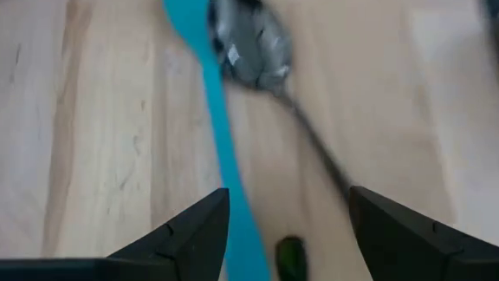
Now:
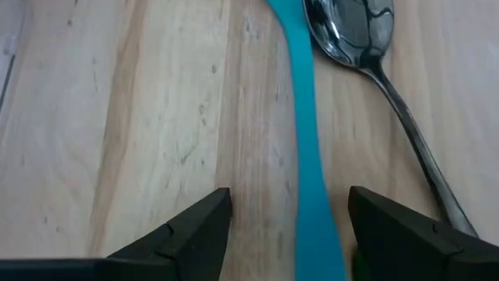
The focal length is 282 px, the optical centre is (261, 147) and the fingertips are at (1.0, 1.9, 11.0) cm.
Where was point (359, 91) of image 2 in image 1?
[269, 109]
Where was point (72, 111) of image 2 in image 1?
[19, 157]
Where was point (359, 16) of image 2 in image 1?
[254, 47]
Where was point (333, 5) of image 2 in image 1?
[230, 39]
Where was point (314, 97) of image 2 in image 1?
[229, 119]
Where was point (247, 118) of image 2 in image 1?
[175, 142]
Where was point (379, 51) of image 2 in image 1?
[281, 74]
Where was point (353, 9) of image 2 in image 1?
[247, 41]
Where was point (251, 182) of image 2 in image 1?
[182, 197]
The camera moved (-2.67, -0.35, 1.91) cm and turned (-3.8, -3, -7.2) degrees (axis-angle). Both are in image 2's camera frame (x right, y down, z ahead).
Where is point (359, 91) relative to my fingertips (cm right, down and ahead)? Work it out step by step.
Same point in image 1: (269, 109)
Lens distortion: small
Corrected for the turn = (269, 109) rotated by (3.8, 3, 7.2) degrees = (290, 92)
Shift in x = 290 - 359 = -69 px
Pixels from centre = 290 - 261 = 29 px
Depth = (focal length * move right - pixels from centre * move ahead) / shift = (282 * (-2.67) - 29 * 1.91) / (-69) = (-752.94 - 55.39) / (-69) = -808.33 / (-69) = 11.7 cm
Right of the camera = (x - centre x) * depth / focal length = (359 - 261) * 11.7 / 282 = 4.1 cm
Down from the camera = (y - centre y) * depth / focal length = (91 - 147) * 11.7 / 282 = -2.3 cm
From the fingertips = (right, down, depth) - fingertips = (4.1, -2.3, 11.7) - (1.0, 1.9, 11.0) = (3.1, -4.2, 0.7) cm
If I closed now, would that point be between the fingertips? no
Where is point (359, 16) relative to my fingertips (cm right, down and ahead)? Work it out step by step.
Same point in image 1: (254, 47)
Lens distortion: small
Corrected for the turn = (254, 47) rotated by (3.8, 3, 7.2) degrees = (283, 26)
Shift in x = 283 - 359 = -76 px
Pixels from centre = 283 - 261 = 22 px
Depth = (focal length * move right - pixels from centre * move ahead) / shift = (282 * (-2.67) - 22 * 1.91) / (-76) = (-752.94 - 42.02) / (-76) = -794.96 / (-76) = 10.5 cm
Right of the camera = (x - centre x) * depth / focal length = (359 - 261) * 10.5 / 282 = 3.6 cm
Down from the camera = (y - centre y) * depth / focal length = (16 - 147) * 10.5 / 282 = -4.9 cm
From the fingertips = (right, down, depth) - fingertips = (3.6, -4.9, 10.5) - (1.0, 1.9, 11.0) = (2.6, -6.8, -0.5) cm
If I closed now, would that point be between the fingertips? no
